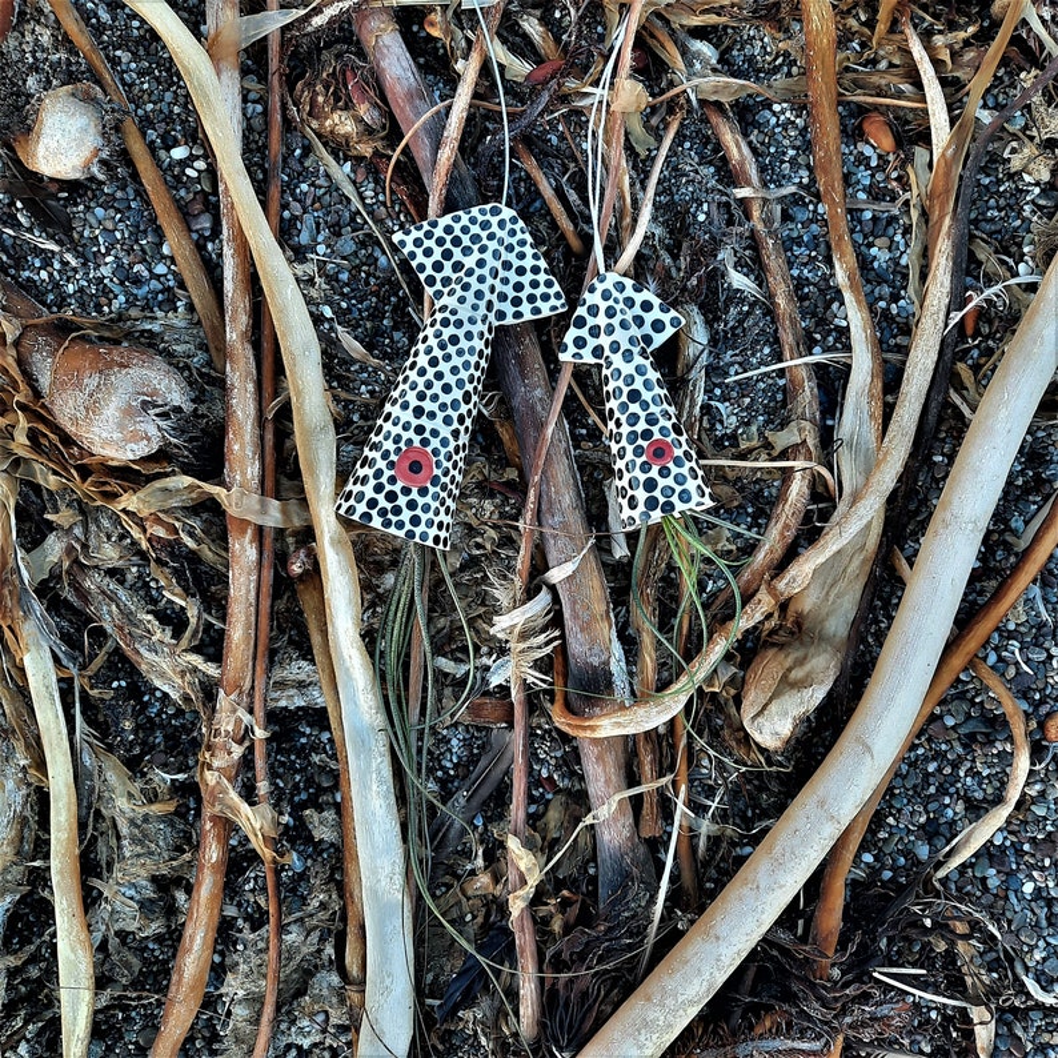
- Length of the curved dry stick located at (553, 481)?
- About 321 millimeters
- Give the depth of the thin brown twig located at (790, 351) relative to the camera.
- About 456 millimeters
